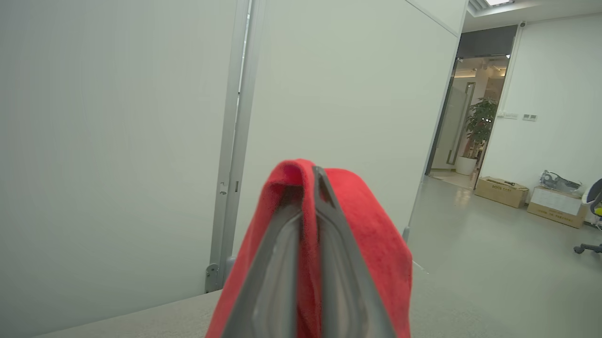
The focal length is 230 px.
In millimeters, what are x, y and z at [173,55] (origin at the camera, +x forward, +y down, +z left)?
(421, -199, 234)

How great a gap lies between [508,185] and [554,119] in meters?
0.85

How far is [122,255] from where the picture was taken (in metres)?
0.47

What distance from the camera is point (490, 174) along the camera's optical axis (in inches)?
113.16

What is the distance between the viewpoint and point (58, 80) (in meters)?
0.35

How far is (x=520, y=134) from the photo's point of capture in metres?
2.62

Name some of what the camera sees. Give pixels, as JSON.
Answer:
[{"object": "garment", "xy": [371, 220]}]

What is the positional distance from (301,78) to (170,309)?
52.8 centimetres

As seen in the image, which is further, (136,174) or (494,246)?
(494,246)

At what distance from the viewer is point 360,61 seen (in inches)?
23.70

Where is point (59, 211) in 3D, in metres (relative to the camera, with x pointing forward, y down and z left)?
(0.405, 0.091, 0.445)

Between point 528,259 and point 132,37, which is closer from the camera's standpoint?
point 132,37

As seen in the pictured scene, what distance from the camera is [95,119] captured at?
15.32 inches

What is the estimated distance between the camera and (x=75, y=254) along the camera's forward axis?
0.43 m

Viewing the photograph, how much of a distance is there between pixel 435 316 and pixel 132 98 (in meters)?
0.70

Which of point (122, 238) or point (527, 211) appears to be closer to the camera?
point (122, 238)

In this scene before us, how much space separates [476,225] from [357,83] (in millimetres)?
2116

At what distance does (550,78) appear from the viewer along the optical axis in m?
2.39
